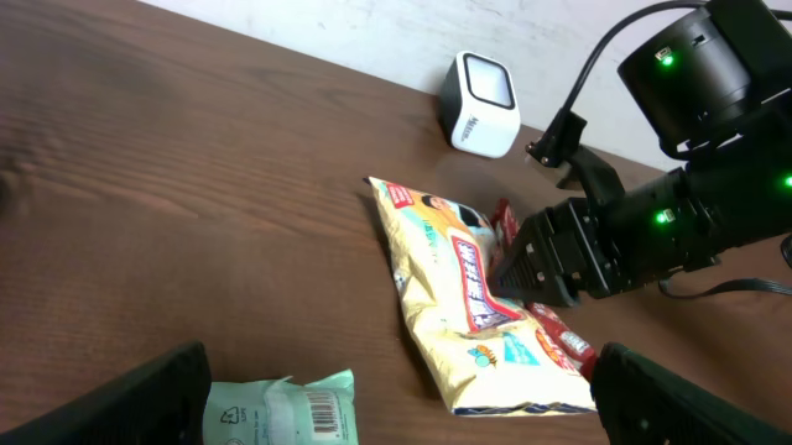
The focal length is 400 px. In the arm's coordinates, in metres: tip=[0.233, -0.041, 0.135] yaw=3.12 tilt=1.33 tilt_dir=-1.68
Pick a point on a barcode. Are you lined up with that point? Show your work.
Barcode: pixel (326, 419)
Where the gripper would land if lowered vertically: below the image
Offset right in the image ≈ 0.011 m
Offset up in the image ≈ 0.037 m
Image right, in the arm's axes = (cos(yaw), sin(yaw)) = (cos(3.12), sin(3.12)) = (-1.000, 0.022)
Image up, in the arm's axes = (-sin(yaw), cos(yaw)) = (-0.022, -1.000)
Move = offset right × image right + offset up × image up = 0.011 × (-1.000, 0.022) + 0.037 × (-0.022, -1.000) = (-0.012, -0.037) m
Target = tip + move = (0.233, -0.041) + (-0.012, -0.037) = (0.221, -0.078) m
Distance to move = √((-0.012)² + (-0.037)²) = 0.039 m
Lined up (within 0.02 m)? 0.039 ≥ 0.02, so no
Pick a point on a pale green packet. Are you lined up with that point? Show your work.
Pale green packet: pixel (265, 412)
Where the gripper would land if lowered vertically: below the image
Offset right in the image ≈ -0.019 m
Offset up in the image ≈ 0.035 m
Image right, in the arm's axes = (cos(yaw), sin(yaw)) = (cos(3.12), sin(3.12)) = (-1.000, 0.022)
Image up, in the arm's axes = (-sin(yaw), cos(yaw)) = (-0.022, -1.000)
Move = offset right × image right + offset up × image up = -0.019 × (-1.000, 0.022) + 0.035 × (-0.022, -1.000) = (0.018, -0.035) m
Target = tip + move = (0.233, -0.041) + (0.018, -0.035) = (0.251, -0.076) m
Distance to move = √(0.018² + (-0.035)²) = 0.039 m
Lined up (within 0.02 m)? 0.039 ≥ 0.02, so no
